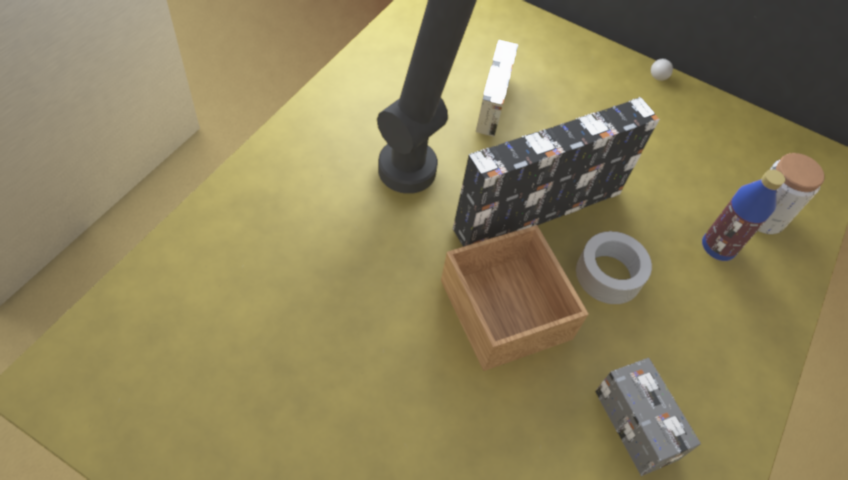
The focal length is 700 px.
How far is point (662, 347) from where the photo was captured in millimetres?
1115

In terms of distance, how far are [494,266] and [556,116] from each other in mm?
384

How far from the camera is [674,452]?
94.2cm

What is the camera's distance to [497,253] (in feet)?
3.712

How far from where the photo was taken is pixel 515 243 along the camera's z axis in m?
1.127

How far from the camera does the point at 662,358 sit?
1.104 metres

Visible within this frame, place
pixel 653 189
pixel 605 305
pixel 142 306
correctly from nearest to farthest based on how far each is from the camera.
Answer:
pixel 142 306 → pixel 605 305 → pixel 653 189

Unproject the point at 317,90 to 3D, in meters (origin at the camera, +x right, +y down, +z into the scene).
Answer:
(-0.207, -0.290, 1.359)

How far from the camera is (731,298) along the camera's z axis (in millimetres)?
1178

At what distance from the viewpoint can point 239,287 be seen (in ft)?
3.634

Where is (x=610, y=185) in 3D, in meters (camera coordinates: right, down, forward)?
(0.328, -0.096, 1.232)

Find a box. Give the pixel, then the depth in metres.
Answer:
(646, 416), 0.967 metres

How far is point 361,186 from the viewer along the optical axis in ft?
4.066

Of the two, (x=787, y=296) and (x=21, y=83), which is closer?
(x=787, y=296)

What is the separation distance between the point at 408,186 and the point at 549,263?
0.285 m

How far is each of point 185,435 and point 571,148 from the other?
2.289ft

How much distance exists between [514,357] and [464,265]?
16.5 centimetres

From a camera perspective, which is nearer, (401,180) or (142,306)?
(142,306)
